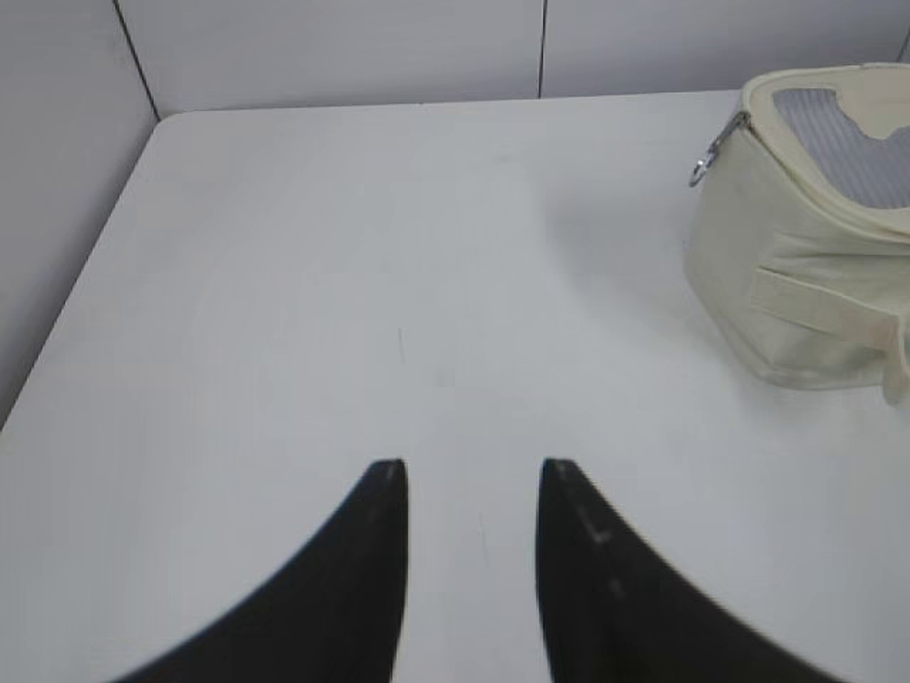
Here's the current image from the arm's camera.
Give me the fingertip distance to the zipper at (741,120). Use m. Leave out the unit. 0.355
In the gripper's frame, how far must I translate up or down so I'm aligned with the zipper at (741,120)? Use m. 0.037 up
